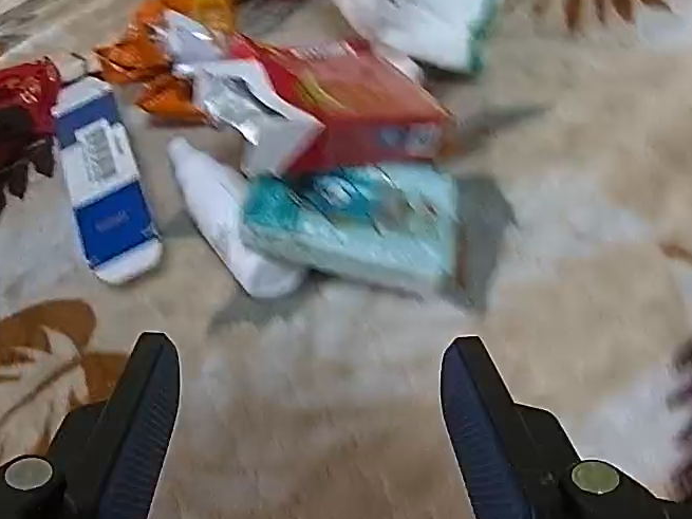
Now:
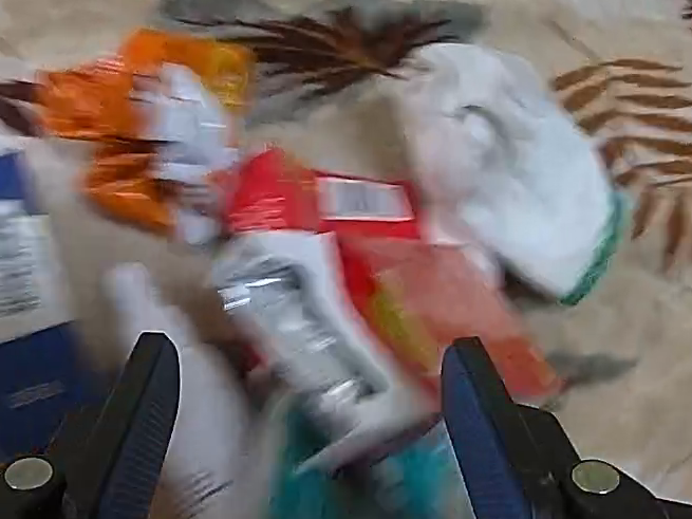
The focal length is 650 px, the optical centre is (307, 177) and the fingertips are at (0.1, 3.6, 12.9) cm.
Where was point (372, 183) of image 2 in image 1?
[332, 45]
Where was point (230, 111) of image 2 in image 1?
[216, 29]
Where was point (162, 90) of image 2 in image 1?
[164, 27]
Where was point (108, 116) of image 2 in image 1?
[141, 58]
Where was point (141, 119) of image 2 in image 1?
[158, 51]
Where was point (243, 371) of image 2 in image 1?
[239, 167]
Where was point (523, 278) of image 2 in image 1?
[437, 66]
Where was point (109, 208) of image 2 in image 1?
[158, 112]
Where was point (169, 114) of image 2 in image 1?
[171, 39]
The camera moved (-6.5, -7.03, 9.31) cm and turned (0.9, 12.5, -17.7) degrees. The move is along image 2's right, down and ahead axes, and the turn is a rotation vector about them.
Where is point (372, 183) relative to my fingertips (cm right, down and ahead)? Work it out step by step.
Match in image 1: (332, 45)
Lens distortion: small
Without the rotation = (332, 45) rotated by (-0.9, -12.5, 17.7) degrees = (229, 46)
Parallax in x = 229 - 372 = -143 px
Pixels from centre = 229 - 307 = -78 px
Depth = (focal length * move right - pixels from centre * move ahead) / parallax = (650 * (-6.5) - (-78) * 9.31) / (-143) = (-4225 - (-726.18)) / (-143) = -3498.82 / (-143) = 24.5 cm
Right of the camera = (x - centre x) * depth / focal length = (372 - 307) * 24.5 / 650 = 2.5 cm
Down from the camera = (y - centre y) * depth / focal length = (183 - 177) * 24.5 / 650 = 0.2 cm
From the fingertips = (right, down, depth) - fingertips = (2.5, 0.2, 24.5) - (0.1, 3.6, 12.9) = (2.4, -3.4, 11.6) cm
Between the fingers? no
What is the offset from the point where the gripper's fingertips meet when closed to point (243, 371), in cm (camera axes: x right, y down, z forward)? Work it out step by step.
Match in image 1: (239, 167)
Lens distortion: small
Without the rotation = (239, 167) rotated by (-0.9, -12.5, 17.7) degrees = (97, 133)
Parallax in y = 133 - 371 = -238 px
Pixels from centre = 133 - 177 = -44 px
Depth = (focal length * move down - pixels from centre * move ahead) / parallax = (650 * (-7.03) - (-44) * 9.31) / (-238) = (-4569.5 - (-409.64)) / (-238) = -4159.86 / (-238) = 17.5 cm
Right of the camera ≈ -1.8 cm
Down from the camera ≈ 5.4 cm
From the fingertips = (right, down, depth) - fingertips = (-1.8, 5.4, 17.5) - (0.1, 3.6, 12.9) = (-1.9, 1.8, 4.6) cm
Between the fingers? no
